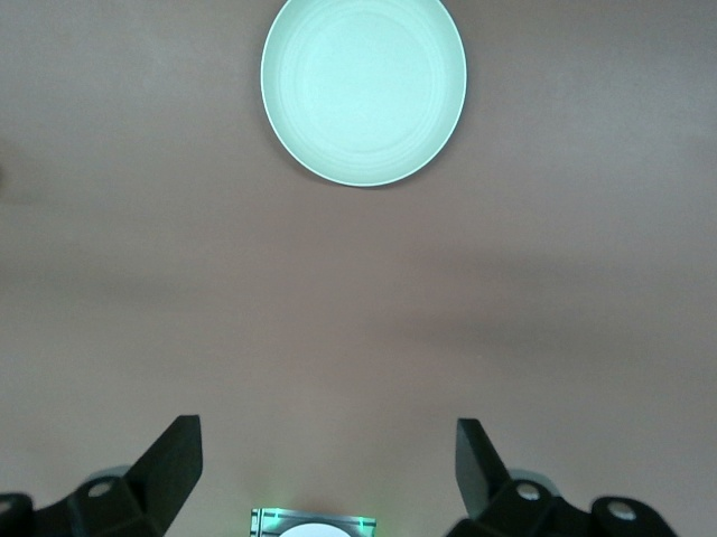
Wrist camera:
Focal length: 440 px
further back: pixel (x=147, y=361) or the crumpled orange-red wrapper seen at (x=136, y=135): Not in the image.
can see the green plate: Yes.
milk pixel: Can't see any milk.
